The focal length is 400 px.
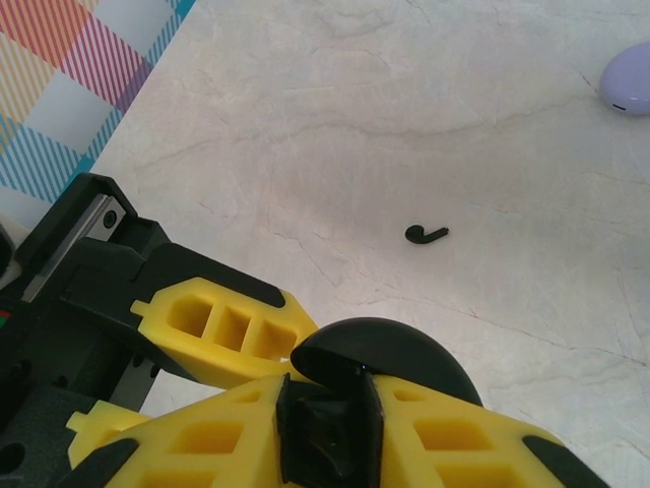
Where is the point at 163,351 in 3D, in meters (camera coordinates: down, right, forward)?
(0.028, -0.042, 0.106)

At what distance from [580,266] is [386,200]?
0.149 metres

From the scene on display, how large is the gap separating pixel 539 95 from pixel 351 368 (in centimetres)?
30.6

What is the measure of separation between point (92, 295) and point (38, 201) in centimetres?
60.7

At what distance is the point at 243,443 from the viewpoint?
0.202 feet

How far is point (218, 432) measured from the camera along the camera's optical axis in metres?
0.070

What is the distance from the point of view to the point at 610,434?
0.231 meters

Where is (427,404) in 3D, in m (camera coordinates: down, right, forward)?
(0.029, 0.020, 0.073)

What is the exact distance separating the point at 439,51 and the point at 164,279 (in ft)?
1.139

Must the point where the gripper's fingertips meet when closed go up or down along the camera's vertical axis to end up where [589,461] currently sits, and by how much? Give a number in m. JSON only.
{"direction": "down", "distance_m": 0.091}

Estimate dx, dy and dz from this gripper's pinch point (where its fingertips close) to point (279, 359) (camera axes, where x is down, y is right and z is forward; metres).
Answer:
(-0.002, -0.013, 0.023)

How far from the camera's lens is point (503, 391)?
0.261 m

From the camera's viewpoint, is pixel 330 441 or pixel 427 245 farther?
pixel 427 245

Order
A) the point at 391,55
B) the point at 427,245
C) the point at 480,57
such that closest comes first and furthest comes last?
the point at 427,245
the point at 480,57
the point at 391,55

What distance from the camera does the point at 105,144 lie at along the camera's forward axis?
0.620m

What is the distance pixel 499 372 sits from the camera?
265 millimetres

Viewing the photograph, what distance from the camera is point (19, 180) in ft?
1.818

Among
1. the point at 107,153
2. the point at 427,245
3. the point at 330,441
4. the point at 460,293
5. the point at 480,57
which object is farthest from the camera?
the point at 107,153

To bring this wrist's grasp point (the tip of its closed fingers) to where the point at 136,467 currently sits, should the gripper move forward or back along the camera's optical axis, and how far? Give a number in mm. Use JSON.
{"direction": "back", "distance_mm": 37}

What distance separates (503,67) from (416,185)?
0.120 meters

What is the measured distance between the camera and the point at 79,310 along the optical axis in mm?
101

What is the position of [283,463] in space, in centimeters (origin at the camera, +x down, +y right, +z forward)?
(4.9, -0.8, 8.9)

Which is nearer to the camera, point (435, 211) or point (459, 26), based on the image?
point (435, 211)

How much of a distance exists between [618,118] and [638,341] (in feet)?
0.501

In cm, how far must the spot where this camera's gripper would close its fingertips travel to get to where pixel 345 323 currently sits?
1.7

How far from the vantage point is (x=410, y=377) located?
0.282ft

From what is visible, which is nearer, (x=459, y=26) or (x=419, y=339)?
(x=419, y=339)
